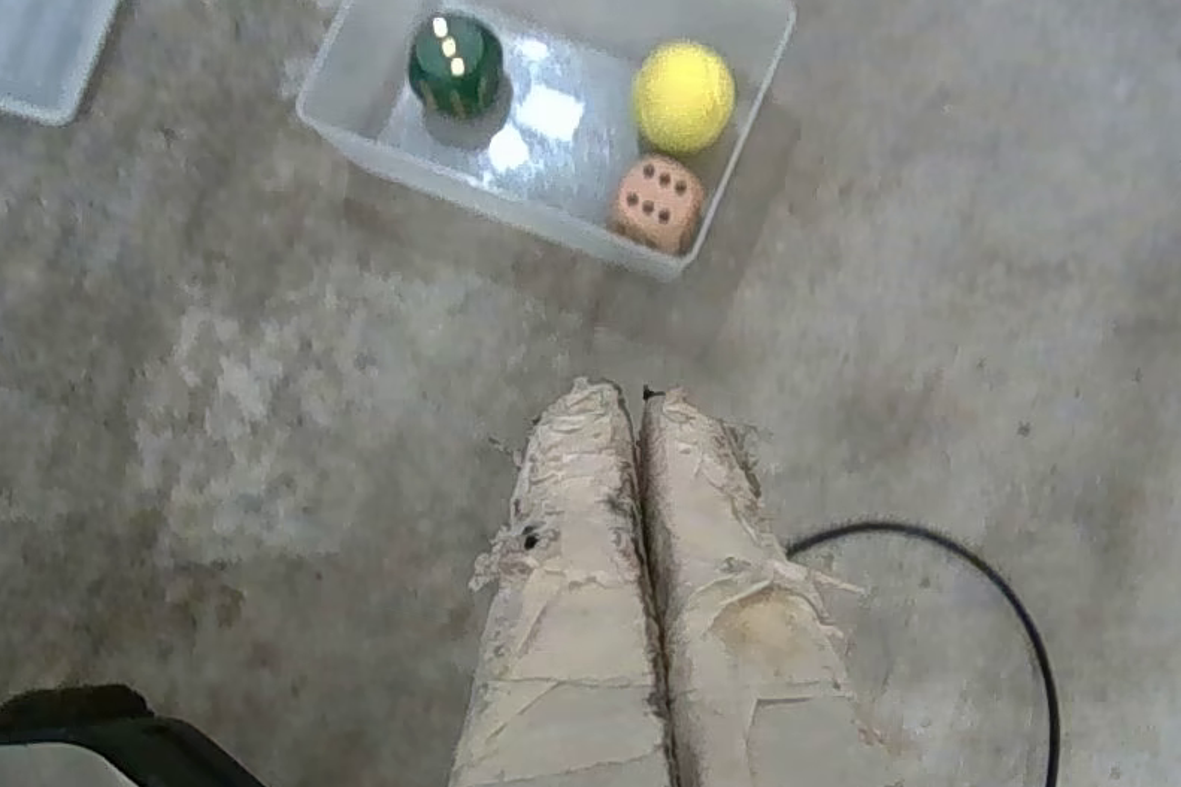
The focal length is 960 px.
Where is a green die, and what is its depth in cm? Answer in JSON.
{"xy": [457, 47], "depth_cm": 60.5}
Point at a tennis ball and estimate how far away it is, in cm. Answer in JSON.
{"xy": [683, 84], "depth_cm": 58.7}
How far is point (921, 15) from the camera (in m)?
0.644
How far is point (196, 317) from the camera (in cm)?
65.8
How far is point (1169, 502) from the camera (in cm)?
59.8
